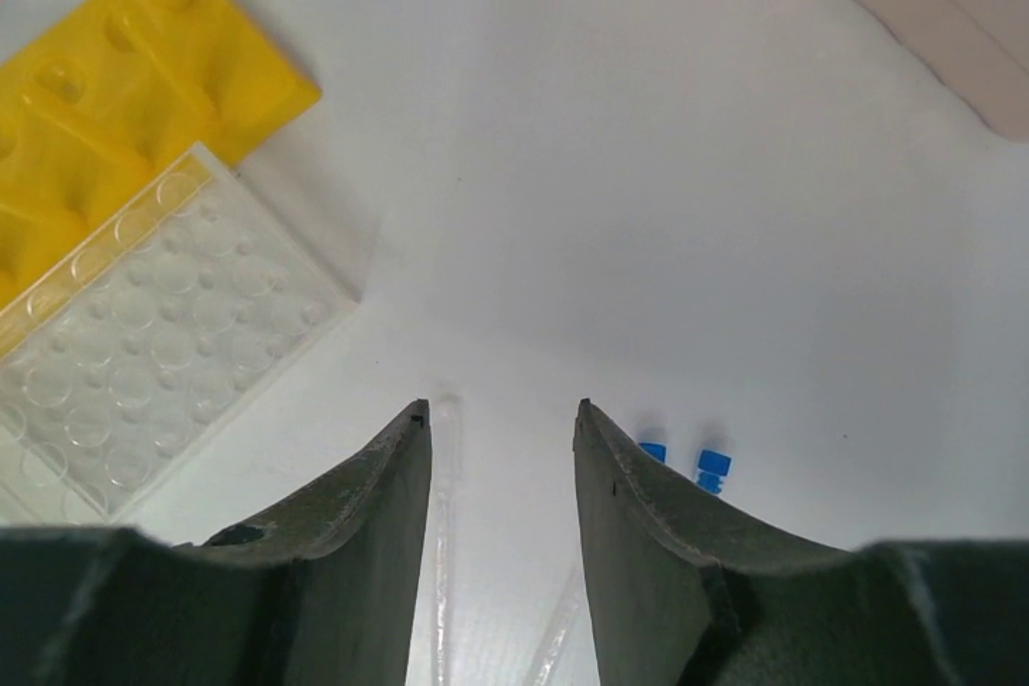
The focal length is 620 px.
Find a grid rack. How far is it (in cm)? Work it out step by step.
Pixel: (157, 388)
Edges: (51, 271), (196, 442)
Span in the image = sqrt((196 - 51)**2 + (442 - 271)**2) = 224 px
Real span ~ 8.4 cm
Distance from the camera = focal length * real span / span in the image = 620 * 8.4 / 224 = 23.2 cm
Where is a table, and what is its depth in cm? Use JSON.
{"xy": [699, 257], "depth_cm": 27.0}
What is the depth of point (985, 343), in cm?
28.7
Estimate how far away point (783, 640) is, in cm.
4.6
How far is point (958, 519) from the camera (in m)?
0.284
